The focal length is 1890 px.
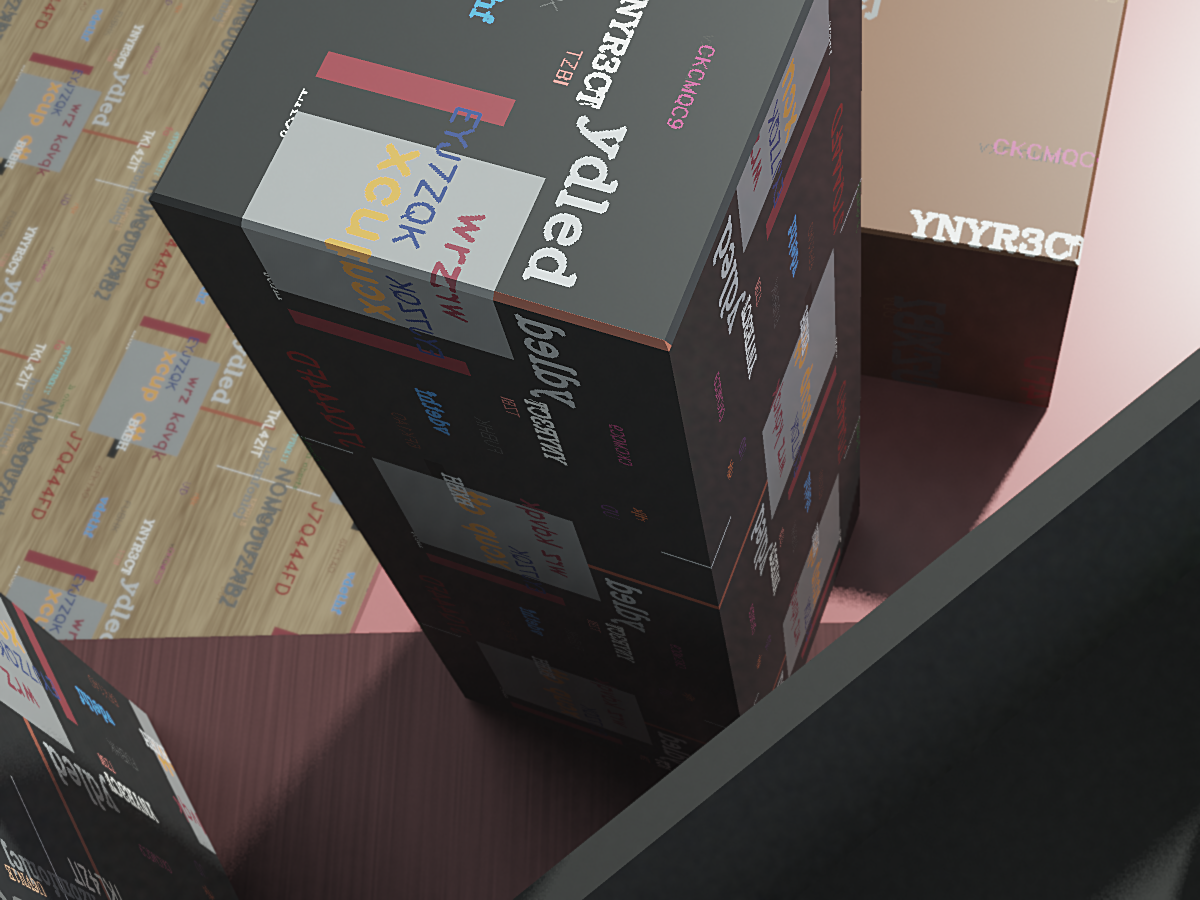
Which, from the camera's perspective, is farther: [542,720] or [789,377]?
[542,720]

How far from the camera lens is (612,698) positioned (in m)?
0.369

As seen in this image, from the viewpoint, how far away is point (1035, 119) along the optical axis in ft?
1.271

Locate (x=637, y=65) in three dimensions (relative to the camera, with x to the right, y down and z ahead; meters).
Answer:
(0.005, -0.047, 0.229)

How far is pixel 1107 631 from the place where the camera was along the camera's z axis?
1.303ft

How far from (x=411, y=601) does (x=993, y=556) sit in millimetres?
118

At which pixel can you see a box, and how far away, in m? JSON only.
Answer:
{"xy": [558, 326], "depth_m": 0.219}

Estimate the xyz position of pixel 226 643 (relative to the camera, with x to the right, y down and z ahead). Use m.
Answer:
(-0.085, 0.044, 0.432)

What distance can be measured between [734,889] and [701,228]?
16.4 cm

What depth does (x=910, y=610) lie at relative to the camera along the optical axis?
290 millimetres

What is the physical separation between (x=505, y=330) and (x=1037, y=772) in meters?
0.214

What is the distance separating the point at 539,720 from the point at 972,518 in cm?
10.6

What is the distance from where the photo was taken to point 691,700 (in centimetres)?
34.8

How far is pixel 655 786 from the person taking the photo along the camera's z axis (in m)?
0.284

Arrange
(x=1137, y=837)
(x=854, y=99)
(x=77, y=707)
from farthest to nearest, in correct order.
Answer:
(x=1137, y=837), (x=77, y=707), (x=854, y=99)

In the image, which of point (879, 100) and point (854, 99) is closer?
point (854, 99)

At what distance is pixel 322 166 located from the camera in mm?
229

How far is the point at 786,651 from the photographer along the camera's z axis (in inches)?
14.88
